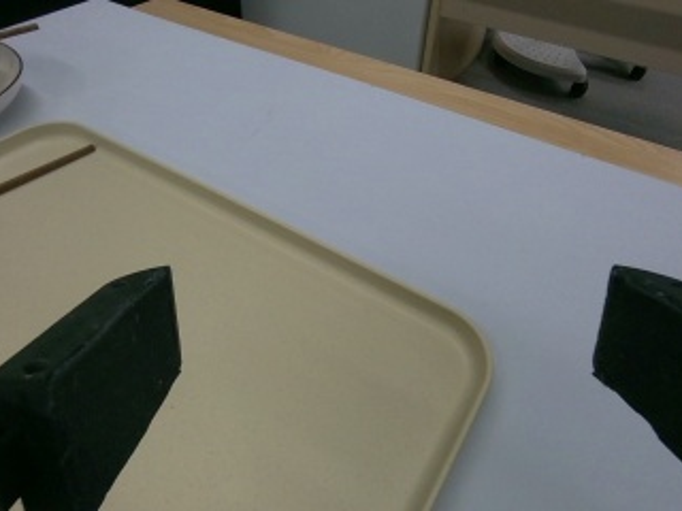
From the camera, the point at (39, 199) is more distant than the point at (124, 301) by 23 centimetres.
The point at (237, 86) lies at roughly 42 centimetres from the camera.
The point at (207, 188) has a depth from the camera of 30 centimetres.
